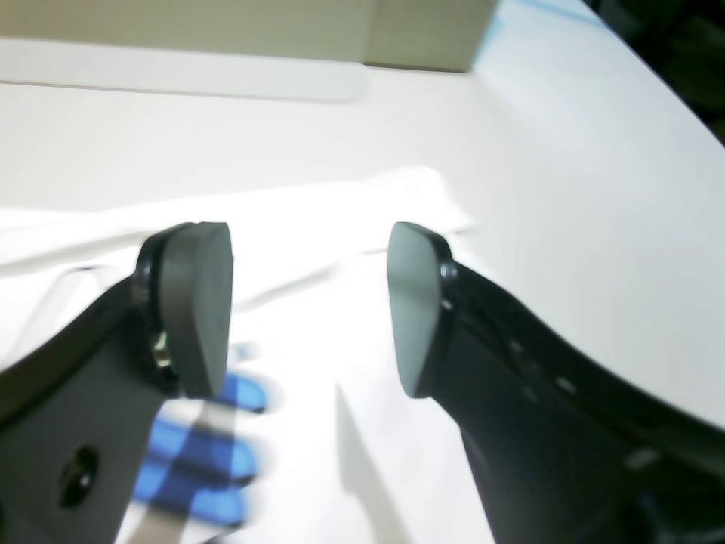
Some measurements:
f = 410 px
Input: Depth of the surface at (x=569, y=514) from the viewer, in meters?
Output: 0.058 meters
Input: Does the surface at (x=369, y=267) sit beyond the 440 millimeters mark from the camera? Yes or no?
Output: no
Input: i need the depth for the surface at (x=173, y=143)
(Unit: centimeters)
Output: 28.3 centimeters
